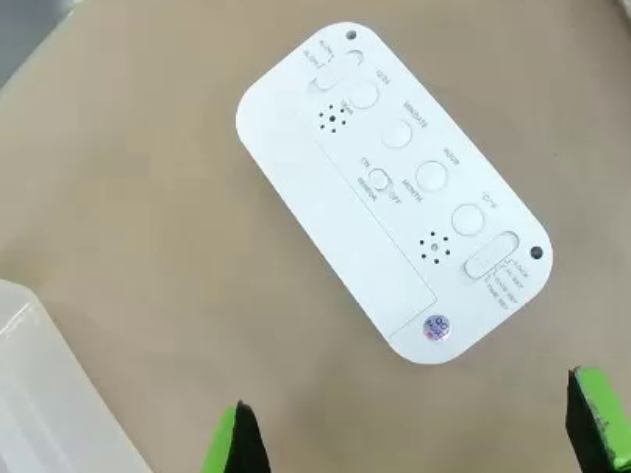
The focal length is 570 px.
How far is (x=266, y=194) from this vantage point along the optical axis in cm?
27.2

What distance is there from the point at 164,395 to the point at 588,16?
28.2 cm

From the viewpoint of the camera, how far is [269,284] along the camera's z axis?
26.6 centimetres

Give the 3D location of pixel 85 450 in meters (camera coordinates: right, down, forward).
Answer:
(-0.104, 0.094, 0.225)

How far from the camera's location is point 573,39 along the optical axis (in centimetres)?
23.7

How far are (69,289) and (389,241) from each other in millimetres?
194

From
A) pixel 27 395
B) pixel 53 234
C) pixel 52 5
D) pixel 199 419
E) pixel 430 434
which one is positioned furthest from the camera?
pixel 52 5

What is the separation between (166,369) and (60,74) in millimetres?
195

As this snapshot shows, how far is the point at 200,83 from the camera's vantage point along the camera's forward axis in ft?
0.95

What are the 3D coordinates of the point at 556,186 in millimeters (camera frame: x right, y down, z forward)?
(106, -22, 233)

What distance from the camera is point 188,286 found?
10.94 inches

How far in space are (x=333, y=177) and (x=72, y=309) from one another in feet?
0.58

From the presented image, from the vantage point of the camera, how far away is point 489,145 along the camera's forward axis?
0.800ft

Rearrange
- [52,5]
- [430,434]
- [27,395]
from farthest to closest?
[52,5] → [430,434] → [27,395]

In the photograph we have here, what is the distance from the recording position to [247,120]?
8.92 inches

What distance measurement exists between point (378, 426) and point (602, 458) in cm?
15.3

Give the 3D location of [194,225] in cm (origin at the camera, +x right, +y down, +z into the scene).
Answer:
(-6.1, -0.5, 28.1)

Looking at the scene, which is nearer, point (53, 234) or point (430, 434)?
point (430, 434)

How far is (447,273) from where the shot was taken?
0.20 m

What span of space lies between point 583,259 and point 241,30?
207 millimetres

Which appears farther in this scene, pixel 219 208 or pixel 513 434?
pixel 219 208

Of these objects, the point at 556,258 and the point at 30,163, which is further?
the point at 30,163

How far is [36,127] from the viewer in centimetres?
32.3
